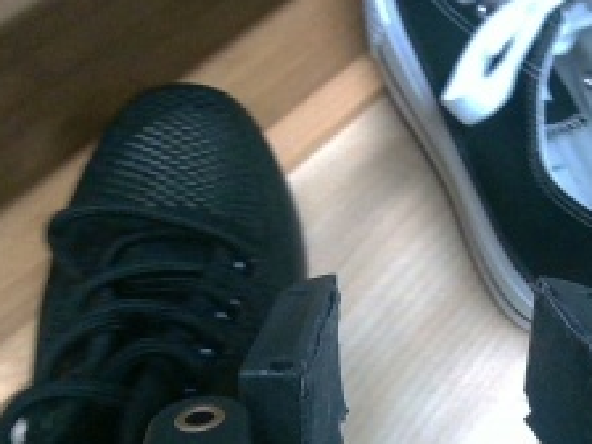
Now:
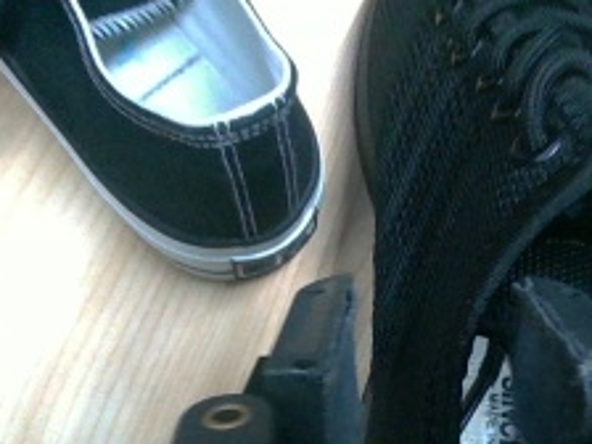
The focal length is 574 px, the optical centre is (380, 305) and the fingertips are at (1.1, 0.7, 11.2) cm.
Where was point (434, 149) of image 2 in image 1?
out of view
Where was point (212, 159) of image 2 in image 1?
out of view
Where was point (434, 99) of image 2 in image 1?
out of view
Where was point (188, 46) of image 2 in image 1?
[556, 157]
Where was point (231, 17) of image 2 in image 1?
out of view
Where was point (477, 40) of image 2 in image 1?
out of view
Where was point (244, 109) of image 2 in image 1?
out of view
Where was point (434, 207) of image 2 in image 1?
out of view
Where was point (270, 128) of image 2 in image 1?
out of view
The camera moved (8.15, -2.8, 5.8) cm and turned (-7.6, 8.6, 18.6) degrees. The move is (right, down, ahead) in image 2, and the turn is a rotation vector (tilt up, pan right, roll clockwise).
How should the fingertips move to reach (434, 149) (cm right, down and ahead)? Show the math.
In image 1: out of view, so can't triangulate
Depth by eye ~ 13.2 cm
Right of the camera = (x - centre x) * depth / focal length = (434 - 380) * 13.2 / 574 = 1.2 cm
Down from the camera = (y - centre y) * depth / focal length = (149 - 305) * 13.2 / 574 = -3.6 cm
From the fingertips = (right, down, depth) - fingertips = (1.2, -3.6, 13.2) - (1.1, 0.7, 11.2) = (0.1, -4.3, 2.0) cm
Would the fingertips close on that exact spot? no
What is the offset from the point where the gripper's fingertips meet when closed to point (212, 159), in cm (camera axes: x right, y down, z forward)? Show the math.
In image 1: out of view, so can't triangulate
Depth by eye ~ 13.9 cm
Right of the camera = (x - centre x) * depth / focal length = (212 - 380) * 13.9 / 574 = -4.1 cm
Down from the camera = (y - centre y) * depth / focal length = (159 - 305) * 13.9 / 574 = -3.5 cm
From the fingertips = (right, down, depth) - fingertips = (-4.1, -3.5, 13.9) - (1.1, 0.7, 11.2) = (-5.2, -4.2, 2.7) cm
Would the fingertips close on that exact spot? no
